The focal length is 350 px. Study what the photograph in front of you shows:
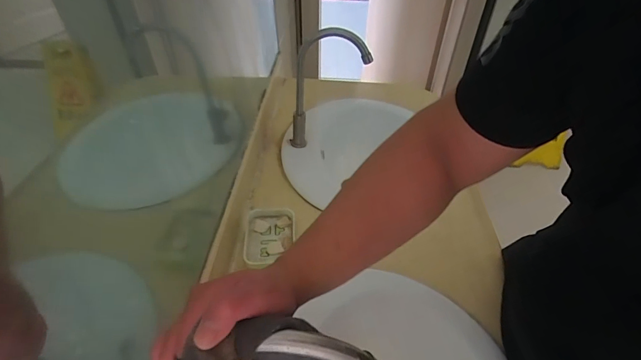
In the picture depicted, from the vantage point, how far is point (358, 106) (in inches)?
40.73

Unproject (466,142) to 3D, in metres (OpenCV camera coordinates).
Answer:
(0.149, -0.038, 0.359)

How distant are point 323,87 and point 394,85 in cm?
29.2

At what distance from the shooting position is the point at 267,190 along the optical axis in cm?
83.3

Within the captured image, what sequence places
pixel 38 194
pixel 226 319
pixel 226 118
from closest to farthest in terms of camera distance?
pixel 226 319 < pixel 38 194 < pixel 226 118

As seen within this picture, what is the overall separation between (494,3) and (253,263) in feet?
4.04

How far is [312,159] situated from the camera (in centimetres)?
94.5

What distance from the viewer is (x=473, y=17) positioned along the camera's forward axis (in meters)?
1.32

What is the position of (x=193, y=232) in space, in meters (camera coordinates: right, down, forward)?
(-0.257, 0.107, 0.711)

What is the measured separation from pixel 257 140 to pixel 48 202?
44.4 cm

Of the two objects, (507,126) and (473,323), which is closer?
(507,126)

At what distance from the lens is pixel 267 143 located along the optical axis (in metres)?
0.92

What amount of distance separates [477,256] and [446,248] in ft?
0.21

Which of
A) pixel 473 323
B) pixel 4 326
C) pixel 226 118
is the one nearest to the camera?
pixel 4 326

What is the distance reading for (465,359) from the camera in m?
0.61

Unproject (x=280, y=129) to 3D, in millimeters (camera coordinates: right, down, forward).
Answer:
(-118, -149, 1038)

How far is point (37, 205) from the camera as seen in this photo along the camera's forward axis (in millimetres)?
695

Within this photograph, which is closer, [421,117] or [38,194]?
[421,117]

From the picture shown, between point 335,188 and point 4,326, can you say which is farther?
point 335,188

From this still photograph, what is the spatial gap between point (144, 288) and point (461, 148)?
543 mm

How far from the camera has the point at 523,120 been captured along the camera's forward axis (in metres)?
0.35

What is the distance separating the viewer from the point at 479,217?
0.68 m
